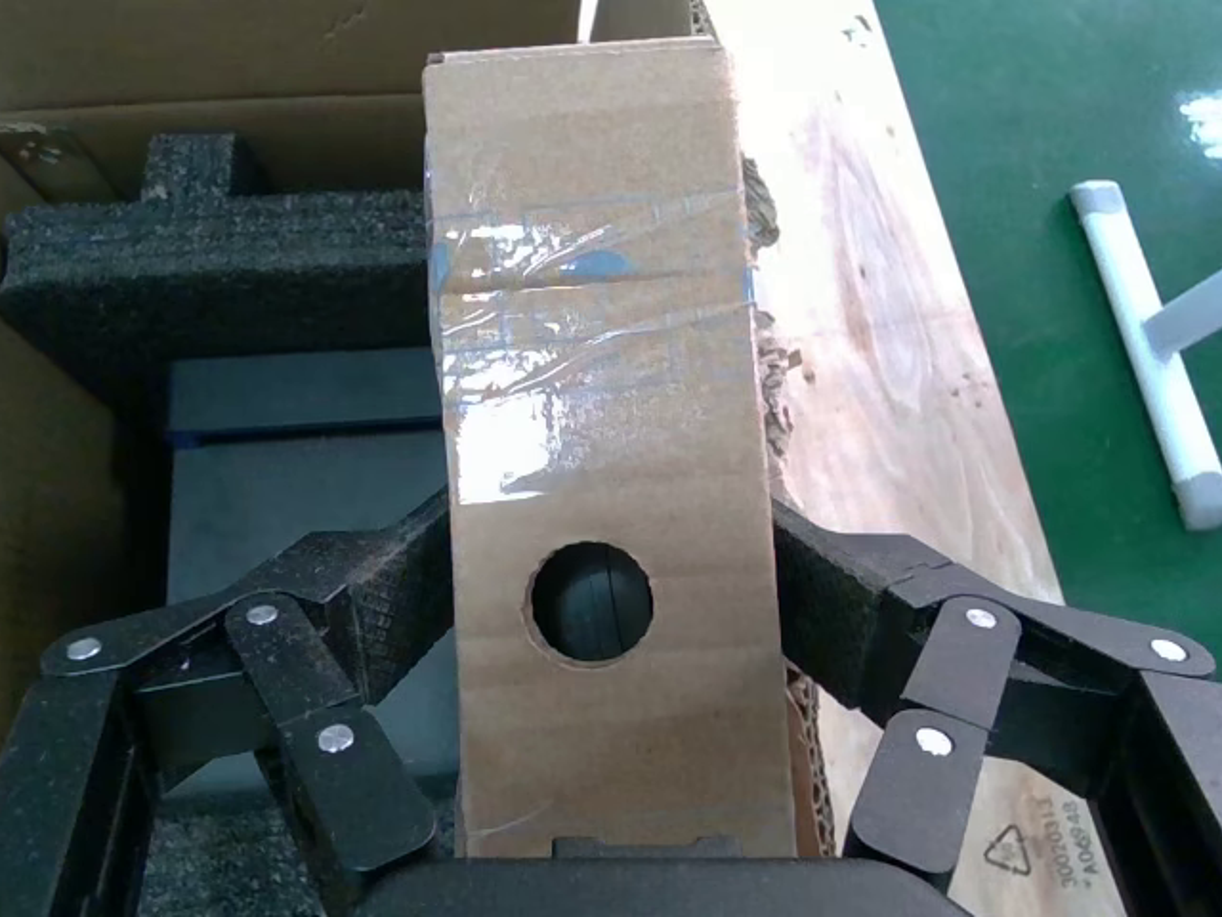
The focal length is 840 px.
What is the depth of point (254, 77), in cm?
36.6
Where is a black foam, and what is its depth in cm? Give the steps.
Position in the image: (212, 270)
Edges: (175, 135), (234, 354)
Size in the image = √((234 − 175)² + (354 − 135)²) = 227 px
Actual size ≈ 10.4 cm
Distance = focal length × actual size / size in the image = 840 × 10.4 / 227 = 38.5 cm
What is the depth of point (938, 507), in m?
1.066
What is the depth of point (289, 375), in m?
0.431
